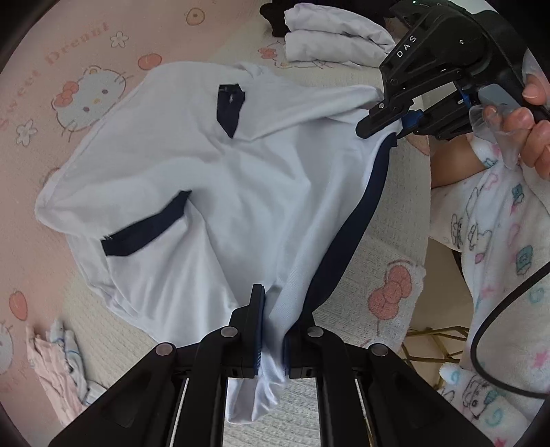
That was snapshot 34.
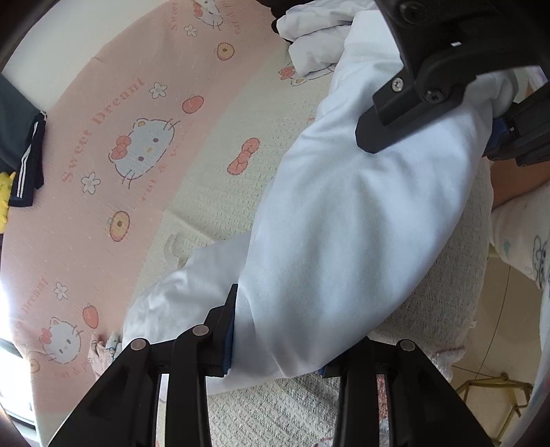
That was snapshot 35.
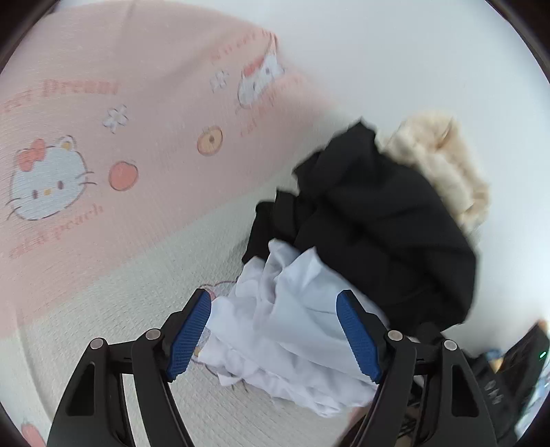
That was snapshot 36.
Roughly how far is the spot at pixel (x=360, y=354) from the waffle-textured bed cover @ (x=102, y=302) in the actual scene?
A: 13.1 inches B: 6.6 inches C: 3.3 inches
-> A
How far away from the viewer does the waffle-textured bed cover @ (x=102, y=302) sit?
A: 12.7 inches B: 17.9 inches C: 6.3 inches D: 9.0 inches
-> D
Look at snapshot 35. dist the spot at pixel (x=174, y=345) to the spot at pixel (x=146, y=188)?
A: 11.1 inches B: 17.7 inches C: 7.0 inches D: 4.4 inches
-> B
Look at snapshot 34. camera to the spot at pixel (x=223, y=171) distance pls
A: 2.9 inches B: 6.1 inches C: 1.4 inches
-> B
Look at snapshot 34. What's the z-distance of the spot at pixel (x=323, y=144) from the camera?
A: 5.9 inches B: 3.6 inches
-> A
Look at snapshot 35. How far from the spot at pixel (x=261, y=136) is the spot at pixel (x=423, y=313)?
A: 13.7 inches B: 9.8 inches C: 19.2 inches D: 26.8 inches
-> B
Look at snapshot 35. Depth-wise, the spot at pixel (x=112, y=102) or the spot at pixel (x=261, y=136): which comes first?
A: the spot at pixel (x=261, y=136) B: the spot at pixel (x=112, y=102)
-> A
